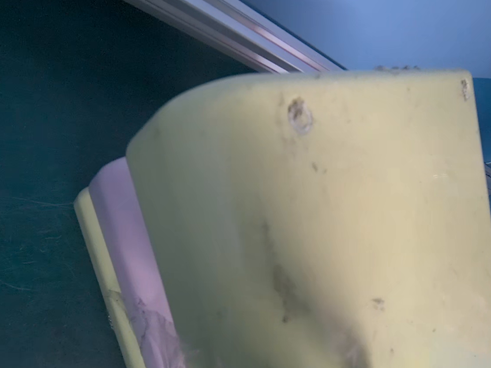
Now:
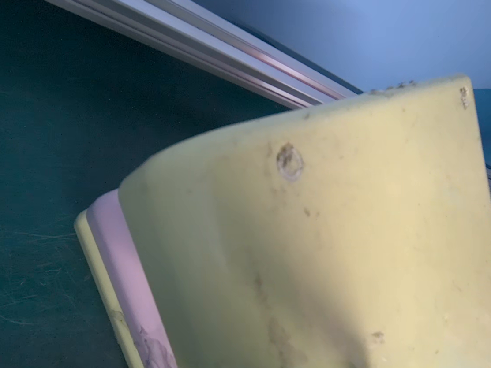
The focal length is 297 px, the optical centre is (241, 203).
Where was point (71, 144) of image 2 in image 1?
[72, 113]
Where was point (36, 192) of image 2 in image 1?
[36, 159]
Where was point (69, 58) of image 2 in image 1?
[71, 28]
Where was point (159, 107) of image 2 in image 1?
[160, 83]
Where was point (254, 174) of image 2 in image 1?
moved
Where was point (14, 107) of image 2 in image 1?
[15, 73]
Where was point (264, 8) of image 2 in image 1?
out of view
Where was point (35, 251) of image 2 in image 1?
[35, 217]
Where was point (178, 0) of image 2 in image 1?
out of view
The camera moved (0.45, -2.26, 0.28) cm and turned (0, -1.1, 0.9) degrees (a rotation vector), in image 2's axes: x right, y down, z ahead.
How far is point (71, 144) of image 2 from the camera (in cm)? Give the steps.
In image 1: (72, 113)
Lens distortion: small, but non-square pixels can throw off triangulation
Estimated depth ≈ 25.7 cm
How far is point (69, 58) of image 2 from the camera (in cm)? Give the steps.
In image 1: (71, 28)
Lens distortion: small, but non-square pixels can throw off triangulation
Estimated depth ≈ 26.3 cm
